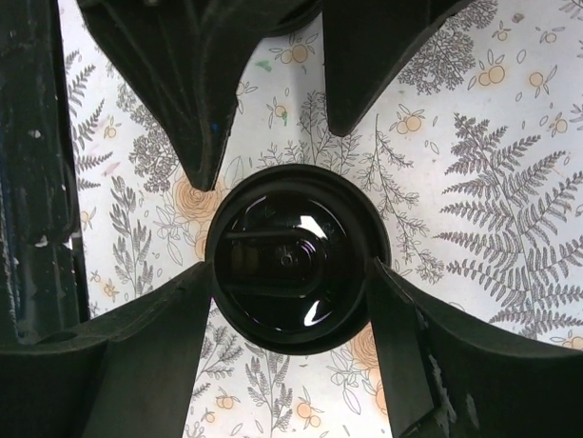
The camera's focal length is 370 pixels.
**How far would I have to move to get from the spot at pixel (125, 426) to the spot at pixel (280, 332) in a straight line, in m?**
0.093m.

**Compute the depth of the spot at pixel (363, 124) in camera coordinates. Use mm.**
260mm.

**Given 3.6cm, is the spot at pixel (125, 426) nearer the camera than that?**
No.

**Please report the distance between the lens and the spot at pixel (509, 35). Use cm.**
24.0cm.

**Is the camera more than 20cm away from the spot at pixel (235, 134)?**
Yes.

